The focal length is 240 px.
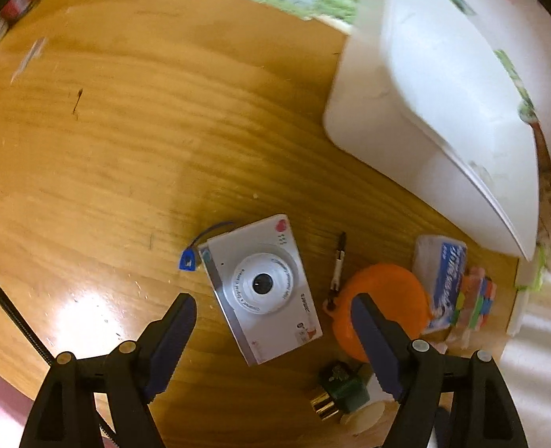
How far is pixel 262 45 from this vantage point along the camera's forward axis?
15.8 cm

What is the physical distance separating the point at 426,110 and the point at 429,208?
0.111 meters

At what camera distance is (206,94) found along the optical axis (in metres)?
0.148

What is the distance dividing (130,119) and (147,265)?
100 mm

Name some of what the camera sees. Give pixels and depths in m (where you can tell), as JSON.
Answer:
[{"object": "worktop", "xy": [112, 146], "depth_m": 0.131}, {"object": "orange disc", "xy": [384, 305]}]

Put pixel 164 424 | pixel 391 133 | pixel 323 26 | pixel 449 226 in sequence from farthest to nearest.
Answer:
1. pixel 449 226
2. pixel 323 26
3. pixel 164 424
4. pixel 391 133

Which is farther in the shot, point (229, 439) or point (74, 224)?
point (229, 439)

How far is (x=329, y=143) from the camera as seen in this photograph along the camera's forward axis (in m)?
0.175

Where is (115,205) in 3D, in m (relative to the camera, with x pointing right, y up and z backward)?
(-0.104, 0.013, -0.133)

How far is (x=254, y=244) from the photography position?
0.140 metres

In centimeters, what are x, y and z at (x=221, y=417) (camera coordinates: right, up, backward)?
(-4.5, -16.3, -15.4)

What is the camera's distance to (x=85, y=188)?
0.126 metres

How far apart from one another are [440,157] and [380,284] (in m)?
0.090

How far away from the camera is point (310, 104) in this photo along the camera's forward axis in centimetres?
17.0

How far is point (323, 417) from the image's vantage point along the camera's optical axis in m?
0.150

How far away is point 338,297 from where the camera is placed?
6.26 inches

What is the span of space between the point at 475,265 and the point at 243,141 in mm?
331
